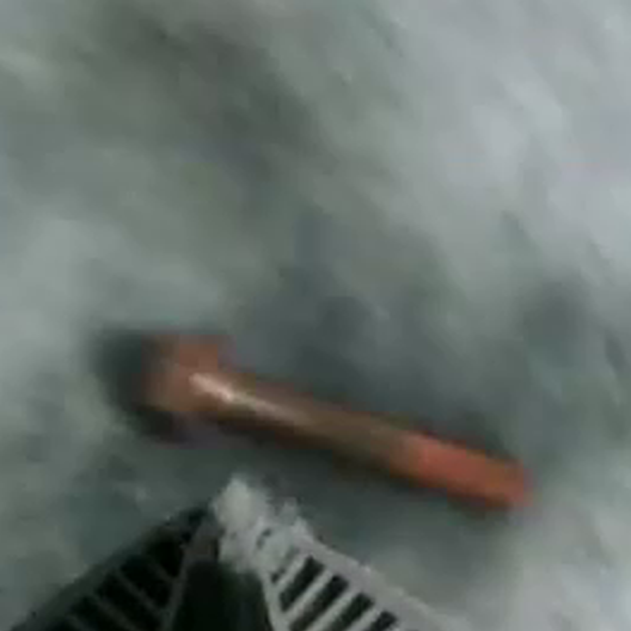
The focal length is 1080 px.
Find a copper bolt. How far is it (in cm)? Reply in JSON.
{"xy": [190, 383], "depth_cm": 18.5}
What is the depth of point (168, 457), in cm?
18.4
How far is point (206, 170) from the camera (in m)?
0.196
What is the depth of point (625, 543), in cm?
21.0
